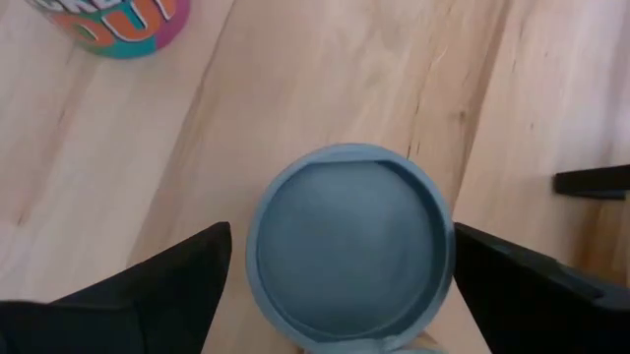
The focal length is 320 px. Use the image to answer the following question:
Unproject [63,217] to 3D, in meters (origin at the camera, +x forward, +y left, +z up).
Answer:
(0.139, 0.110, -0.017)

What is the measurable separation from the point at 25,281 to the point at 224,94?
0.388ft

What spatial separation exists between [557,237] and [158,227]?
19.9cm

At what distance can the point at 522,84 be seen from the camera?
170 millimetres

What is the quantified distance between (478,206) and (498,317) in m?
0.092

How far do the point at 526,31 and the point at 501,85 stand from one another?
3.5cm

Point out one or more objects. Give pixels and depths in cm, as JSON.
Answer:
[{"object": "pale-blue-topped can", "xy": [349, 247], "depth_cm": 10.2}]

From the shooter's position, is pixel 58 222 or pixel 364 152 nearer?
pixel 364 152

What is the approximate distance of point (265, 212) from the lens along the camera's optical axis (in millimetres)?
96

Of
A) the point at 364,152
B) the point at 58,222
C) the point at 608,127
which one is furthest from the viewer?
the point at 608,127

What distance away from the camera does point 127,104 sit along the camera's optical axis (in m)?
0.146

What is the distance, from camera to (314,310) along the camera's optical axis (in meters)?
0.099

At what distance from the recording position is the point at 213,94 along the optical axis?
0.496 feet

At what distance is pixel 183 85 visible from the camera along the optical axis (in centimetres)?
15.0

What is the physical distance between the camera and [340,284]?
0.331 ft

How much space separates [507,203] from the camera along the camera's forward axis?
0.537ft

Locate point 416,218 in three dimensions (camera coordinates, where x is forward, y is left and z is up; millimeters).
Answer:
(104, -34, -13)

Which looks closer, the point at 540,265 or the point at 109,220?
the point at 540,265
